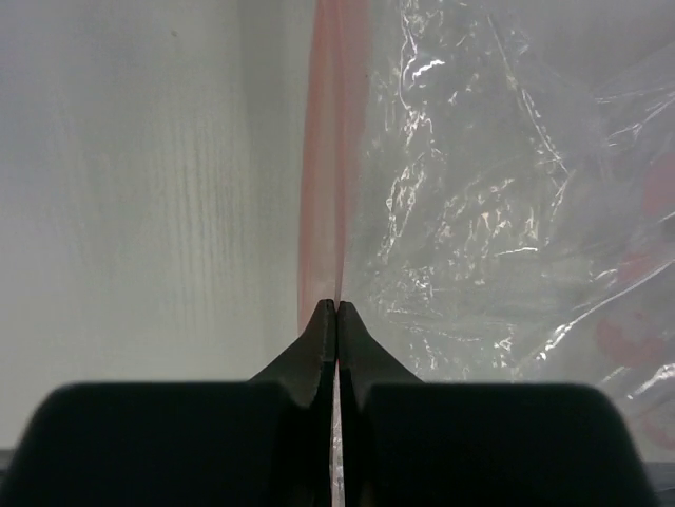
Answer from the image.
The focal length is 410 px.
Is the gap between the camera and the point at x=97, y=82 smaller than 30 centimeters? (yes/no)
Yes
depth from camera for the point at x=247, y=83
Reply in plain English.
Looking through the camera, the point at x=247, y=83 is about 16.4 centimeters away.
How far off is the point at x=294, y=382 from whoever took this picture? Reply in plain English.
The z-distance from the camera to the point at x=294, y=382 is 7.9 centimeters.
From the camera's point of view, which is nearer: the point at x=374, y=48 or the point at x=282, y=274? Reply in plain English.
Of the point at x=374, y=48 and the point at x=282, y=274, the camera is closer to the point at x=374, y=48.
